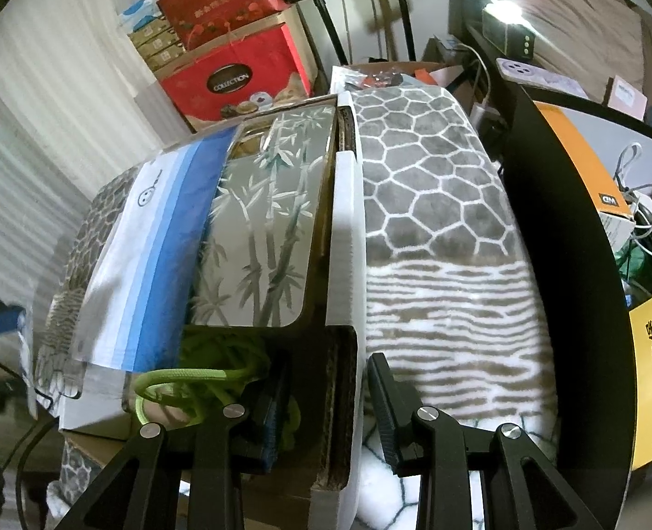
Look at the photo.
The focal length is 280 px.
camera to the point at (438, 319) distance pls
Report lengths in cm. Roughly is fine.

15

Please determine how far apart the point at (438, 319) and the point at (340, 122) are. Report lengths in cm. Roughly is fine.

13

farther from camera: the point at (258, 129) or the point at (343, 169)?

point at (258, 129)

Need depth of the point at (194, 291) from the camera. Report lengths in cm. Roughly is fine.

12

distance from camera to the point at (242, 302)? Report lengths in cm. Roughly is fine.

11

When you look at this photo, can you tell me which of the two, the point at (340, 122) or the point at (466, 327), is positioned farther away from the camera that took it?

point at (340, 122)

